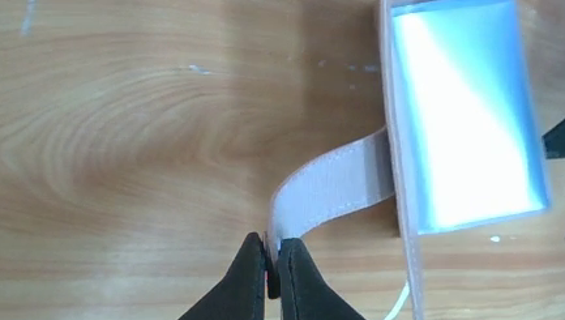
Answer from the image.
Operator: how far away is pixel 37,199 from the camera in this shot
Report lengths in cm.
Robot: 16.8
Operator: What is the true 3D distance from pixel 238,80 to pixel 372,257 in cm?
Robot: 10.1
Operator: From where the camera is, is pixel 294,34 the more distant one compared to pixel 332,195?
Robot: yes
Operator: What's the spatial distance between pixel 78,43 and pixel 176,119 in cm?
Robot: 3.9
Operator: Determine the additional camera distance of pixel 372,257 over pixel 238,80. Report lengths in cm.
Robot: 4.6
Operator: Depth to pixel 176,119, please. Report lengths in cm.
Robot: 19.0
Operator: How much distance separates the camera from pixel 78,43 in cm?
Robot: 17.0
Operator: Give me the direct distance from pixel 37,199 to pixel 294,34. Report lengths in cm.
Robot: 10.7
